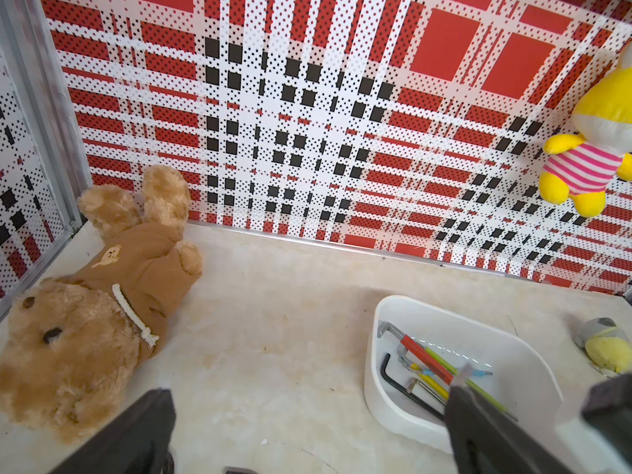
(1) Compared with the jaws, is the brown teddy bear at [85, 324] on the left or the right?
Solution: Looks like left.
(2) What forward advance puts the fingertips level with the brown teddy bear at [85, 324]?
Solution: 14.9 cm along the approach axis.
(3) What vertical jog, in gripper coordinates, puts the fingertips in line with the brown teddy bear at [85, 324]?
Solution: It's 10.5 cm down in the gripper's frame.
